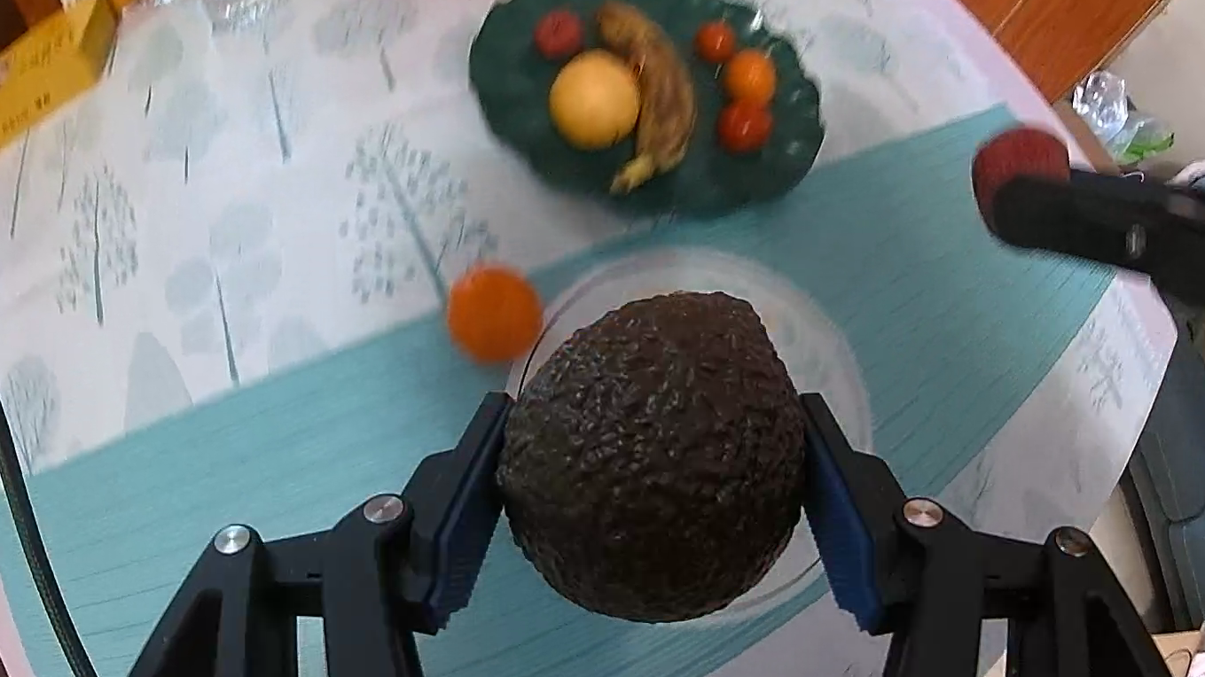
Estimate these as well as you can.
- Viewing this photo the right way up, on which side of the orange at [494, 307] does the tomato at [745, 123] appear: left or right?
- right
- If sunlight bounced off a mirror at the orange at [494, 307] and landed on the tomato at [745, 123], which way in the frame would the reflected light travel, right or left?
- right
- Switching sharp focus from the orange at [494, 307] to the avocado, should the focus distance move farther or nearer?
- nearer
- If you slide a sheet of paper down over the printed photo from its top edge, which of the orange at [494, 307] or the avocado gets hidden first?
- the orange
